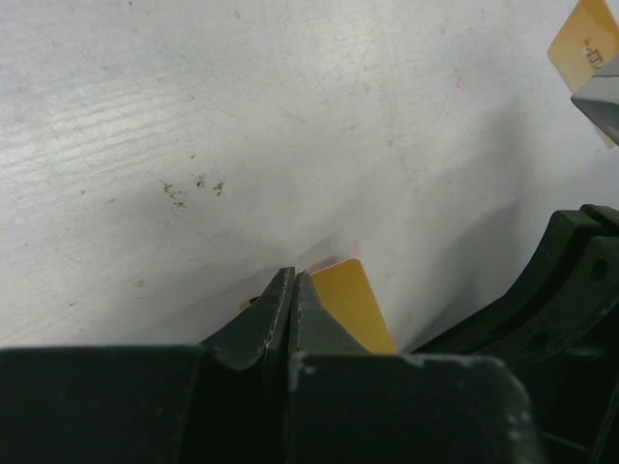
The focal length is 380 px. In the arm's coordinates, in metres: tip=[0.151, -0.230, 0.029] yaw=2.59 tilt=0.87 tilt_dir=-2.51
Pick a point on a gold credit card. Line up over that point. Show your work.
Gold credit card: pixel (585, 43)
Where the gripper would land: (281, 272)
Error right in the image ≈ 0.184 m
Error up in the image ≈ 0.124 m
Image right, in the arm's axes = (cos(yaw), sin(yaw)) = (cos(2.59), sin(2.59)) = (-0.852, 0.524)
Image up, in the arm's axes = (-sin(yaw), cos(yaw)) = (-0.524, -0.852)
Move = error right · image right + error up · image up = 0.184 · (-0.852, 0.524) + 0.124 · (-0.524, -0.852) = (-0.222, -0.009) m
New position = tip + move = (0.151, -0.230) + (-0.222, -0.009) = (-0.071, -0.239) m
Distance to move = √((-0.222)² + (-0.009)²) = 0.222 m
Lined up already (within 0.02 m)? 0.222 ≥ 0.02, so no
